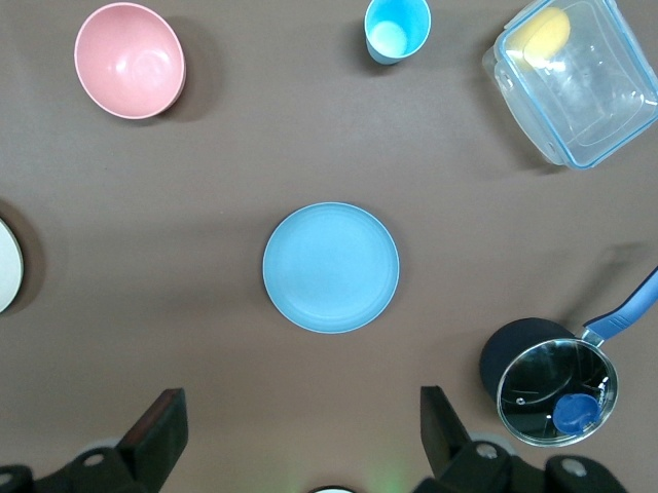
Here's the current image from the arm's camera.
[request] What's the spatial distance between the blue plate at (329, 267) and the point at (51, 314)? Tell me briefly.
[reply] Approximately 44.4 centimetres.
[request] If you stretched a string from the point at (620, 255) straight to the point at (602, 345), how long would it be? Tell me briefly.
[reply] It's about 14.8 centimetres.
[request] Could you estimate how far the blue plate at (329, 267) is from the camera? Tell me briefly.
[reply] Somewhere near 60.1 centimetres.
